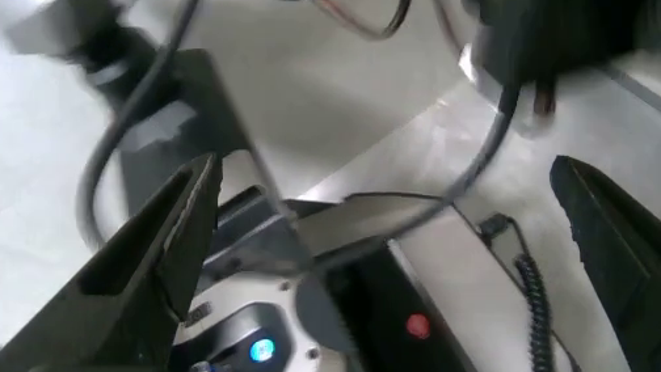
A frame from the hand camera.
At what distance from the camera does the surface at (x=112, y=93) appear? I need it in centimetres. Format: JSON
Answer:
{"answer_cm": 58.4}
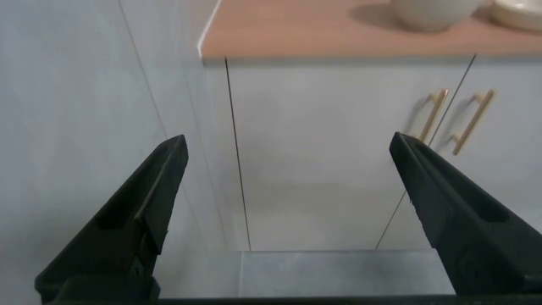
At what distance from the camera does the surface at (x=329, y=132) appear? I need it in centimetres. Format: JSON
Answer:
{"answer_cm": 45.3}
